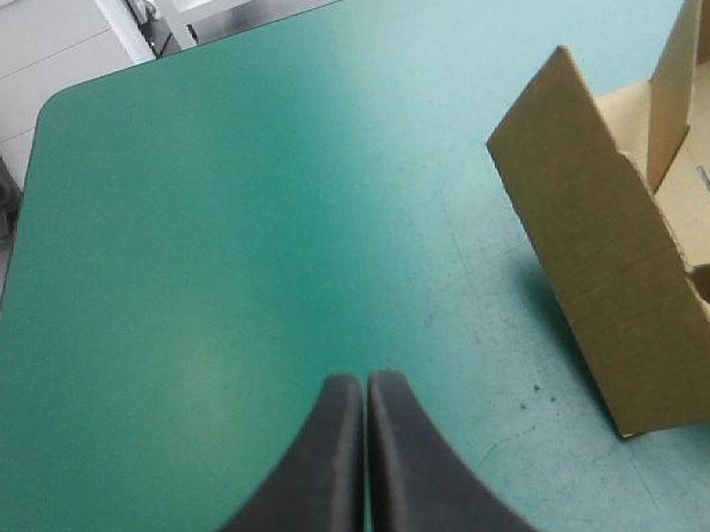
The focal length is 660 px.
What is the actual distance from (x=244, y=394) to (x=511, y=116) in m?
0.24

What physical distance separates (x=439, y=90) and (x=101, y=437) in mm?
371

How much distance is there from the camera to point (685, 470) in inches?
13.61

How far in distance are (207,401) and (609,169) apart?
0.939 feet

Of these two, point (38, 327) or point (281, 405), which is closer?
point (281, 405)

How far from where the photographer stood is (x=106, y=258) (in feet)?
1.78

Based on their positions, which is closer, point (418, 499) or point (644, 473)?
point (418, 499)

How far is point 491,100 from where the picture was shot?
53.5 centimetres

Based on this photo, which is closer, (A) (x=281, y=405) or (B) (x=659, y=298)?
(B) (x=659, y=298)

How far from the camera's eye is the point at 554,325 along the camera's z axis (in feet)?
1.34

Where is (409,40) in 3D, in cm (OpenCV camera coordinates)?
(5.0, -20.7, 60.5)

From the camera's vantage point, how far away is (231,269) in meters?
0.50

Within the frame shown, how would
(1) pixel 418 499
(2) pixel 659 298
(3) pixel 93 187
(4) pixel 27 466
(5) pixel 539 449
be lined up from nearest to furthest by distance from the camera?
1. (1) pixel 418 499
2. (2) pixel 659 298
3. (5) pixel 539 449
4. (4) pixel 27 466
5. (3) pixel 93 187

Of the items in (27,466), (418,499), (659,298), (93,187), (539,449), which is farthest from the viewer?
(93,187)

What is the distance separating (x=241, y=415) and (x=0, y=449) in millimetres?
175

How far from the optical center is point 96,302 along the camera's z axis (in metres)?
0.52

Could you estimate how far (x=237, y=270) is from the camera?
1.636 feet

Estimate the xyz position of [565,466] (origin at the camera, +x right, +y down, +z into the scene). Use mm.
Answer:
(112, 108, 361)

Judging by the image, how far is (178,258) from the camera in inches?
20.53

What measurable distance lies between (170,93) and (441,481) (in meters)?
0.64

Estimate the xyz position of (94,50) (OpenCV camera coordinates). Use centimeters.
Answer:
(-58.1, -48.4, 148.6)

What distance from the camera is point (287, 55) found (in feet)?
2.10

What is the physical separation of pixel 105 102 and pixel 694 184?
1.773 feet
